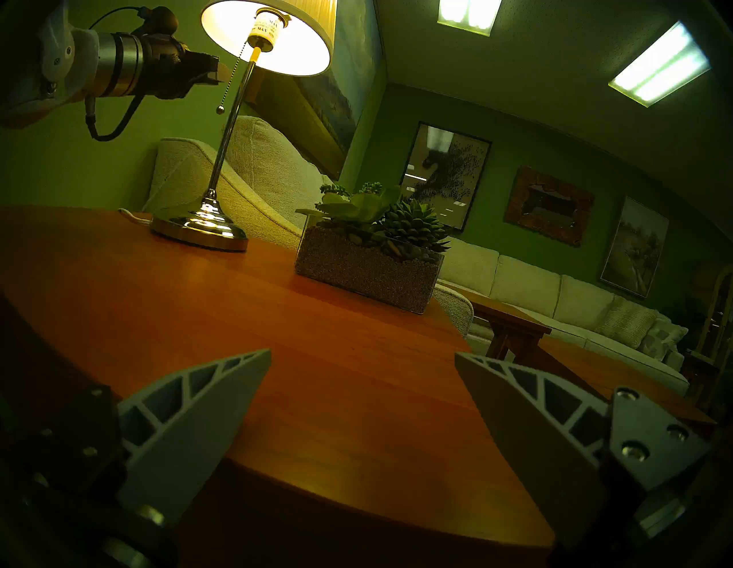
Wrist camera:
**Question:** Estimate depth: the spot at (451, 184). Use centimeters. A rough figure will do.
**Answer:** Estimated at 282 cm.

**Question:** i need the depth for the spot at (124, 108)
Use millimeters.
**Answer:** Roughly 576 mm from the viewpoint.

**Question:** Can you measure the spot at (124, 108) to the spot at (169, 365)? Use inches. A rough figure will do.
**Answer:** 33 in or so.

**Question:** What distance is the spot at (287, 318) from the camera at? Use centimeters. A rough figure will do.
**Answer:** It's about 23 cm away.

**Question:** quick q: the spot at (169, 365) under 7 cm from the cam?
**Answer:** no

